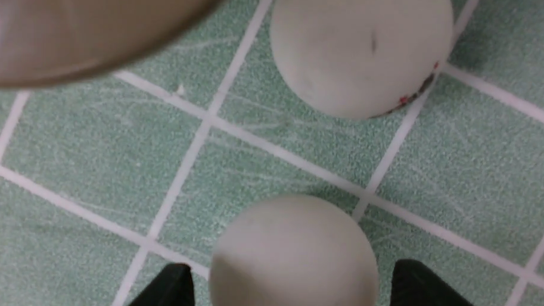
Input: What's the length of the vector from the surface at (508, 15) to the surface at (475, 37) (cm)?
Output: It comes to 1.0 centimeters.
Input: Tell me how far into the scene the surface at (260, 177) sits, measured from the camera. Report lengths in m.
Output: The depth is 0.147 meters.
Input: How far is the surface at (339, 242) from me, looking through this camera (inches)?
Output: I'd estimate 4.6 inches.
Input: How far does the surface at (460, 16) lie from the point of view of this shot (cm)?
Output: I'd estimate 14.1 centimeters.
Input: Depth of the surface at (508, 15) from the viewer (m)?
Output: 0.140 meters, roughly.
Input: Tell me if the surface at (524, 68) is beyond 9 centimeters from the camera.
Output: yes
